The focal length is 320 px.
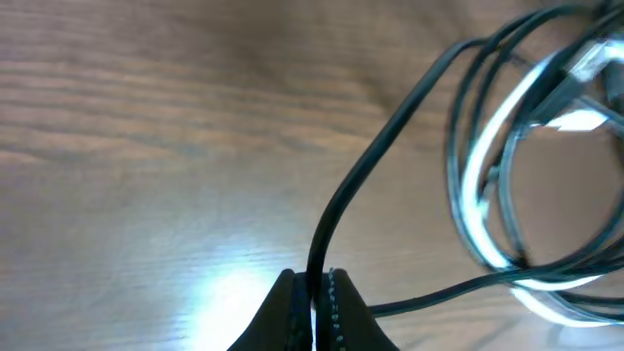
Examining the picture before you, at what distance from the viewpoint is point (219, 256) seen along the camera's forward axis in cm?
25.0

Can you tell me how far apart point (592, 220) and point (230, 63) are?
16.03 inches

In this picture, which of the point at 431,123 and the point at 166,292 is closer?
the point at 166,292

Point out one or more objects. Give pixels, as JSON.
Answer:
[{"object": "black cable", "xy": [350, 184]}, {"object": "white cable", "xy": [472, 190]}]

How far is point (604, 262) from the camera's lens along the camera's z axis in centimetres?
34.9

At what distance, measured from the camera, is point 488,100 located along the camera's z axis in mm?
308

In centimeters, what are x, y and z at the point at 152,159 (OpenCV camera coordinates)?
(-12.2, -1.3, 23.7)

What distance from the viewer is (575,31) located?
13.09 inches

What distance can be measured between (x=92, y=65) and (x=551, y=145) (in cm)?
42.3

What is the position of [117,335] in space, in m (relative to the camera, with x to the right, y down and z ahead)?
(-0.147, 0.119, 0.234)

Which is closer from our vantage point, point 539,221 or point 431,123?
point 431,123

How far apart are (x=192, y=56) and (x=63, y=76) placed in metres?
0.089

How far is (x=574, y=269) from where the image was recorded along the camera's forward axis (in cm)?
33.9

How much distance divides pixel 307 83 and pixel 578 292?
1.201 feet

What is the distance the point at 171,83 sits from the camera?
0.783 feet

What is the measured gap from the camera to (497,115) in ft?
1.019

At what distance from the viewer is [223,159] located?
0.249m

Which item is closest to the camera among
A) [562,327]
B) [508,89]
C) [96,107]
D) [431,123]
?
[96,107]
